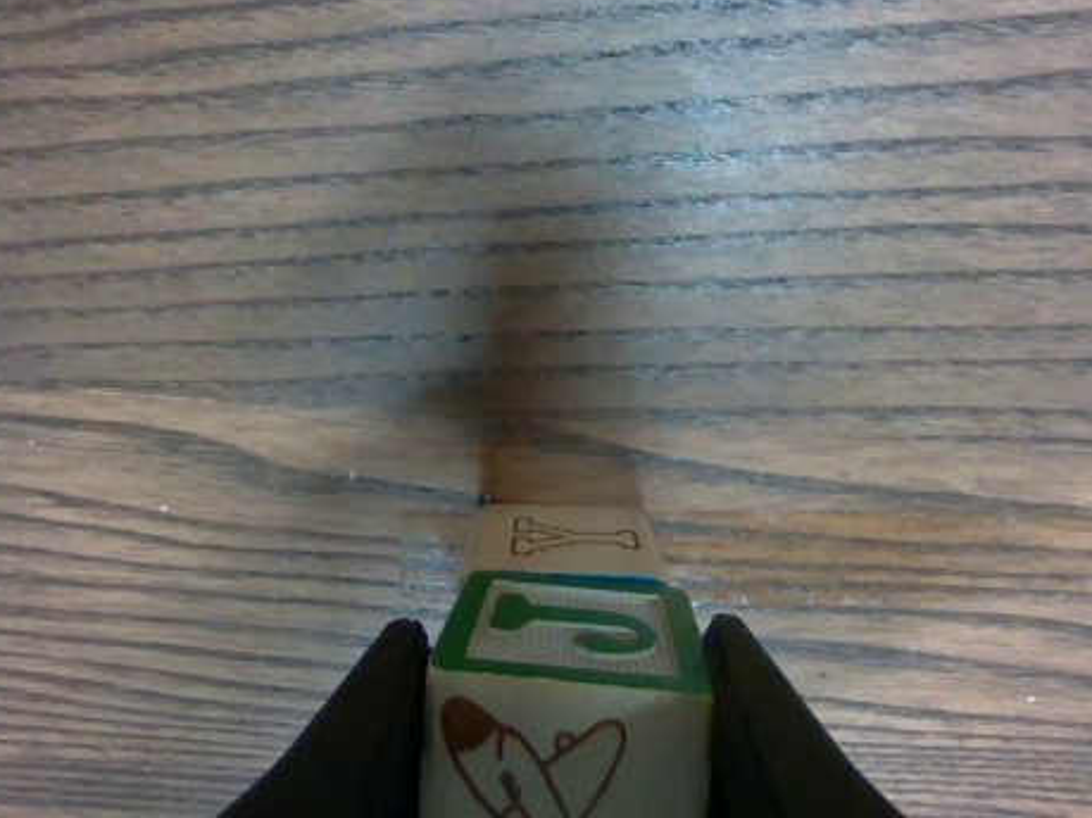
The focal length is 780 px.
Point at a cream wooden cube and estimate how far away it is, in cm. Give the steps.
Pixel: (569, 676)
Edges: (427, 693), (710, 701)
Size in the image = √((710 - 427)² + (701 - 693)²) = 283 px
Actual size ≈ 2.8 cm
Depth = focal length × actual size / size in the image = 780 × 2.8 / 283 = 7.7 cm
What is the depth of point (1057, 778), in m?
0.145
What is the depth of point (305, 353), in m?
0.133
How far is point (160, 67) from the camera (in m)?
0.126
